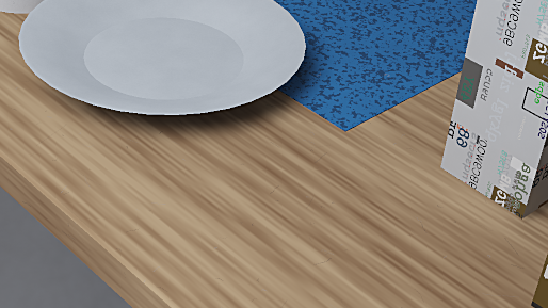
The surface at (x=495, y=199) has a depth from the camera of 57.6 cm.
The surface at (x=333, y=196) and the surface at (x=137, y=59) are 18.2 cm apart.
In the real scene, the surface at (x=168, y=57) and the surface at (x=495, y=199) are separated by 24.1 cm, point to point.
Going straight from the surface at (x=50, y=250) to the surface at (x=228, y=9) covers 87.6 cm.
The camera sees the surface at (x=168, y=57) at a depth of 67.2 cm.
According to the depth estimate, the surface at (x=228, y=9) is 71.7 cm from the camera.
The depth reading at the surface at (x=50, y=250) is 150.0 cm.
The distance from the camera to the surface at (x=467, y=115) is 56.8 cm.
